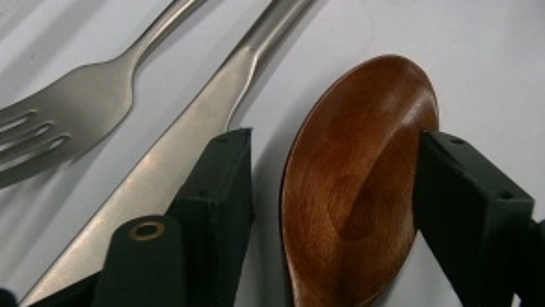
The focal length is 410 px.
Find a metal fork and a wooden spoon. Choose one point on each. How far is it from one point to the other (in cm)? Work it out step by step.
Metal fork: at (38, 133), depth ≈ 10.8 cm
Wooden spoon: at (346, 227), depth ≈ 9.1 cm
Difference in the image plane ≈ 8.4 cm
Depth difference = 10.8 - 9.1 = 1.7 cm
Total distance = √(difference in the image plane² + depth difference²) = √(8.4² + 1.7²) = 8.6 cm
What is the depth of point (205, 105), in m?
0.120
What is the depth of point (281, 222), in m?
0.088
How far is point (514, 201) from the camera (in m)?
0.064
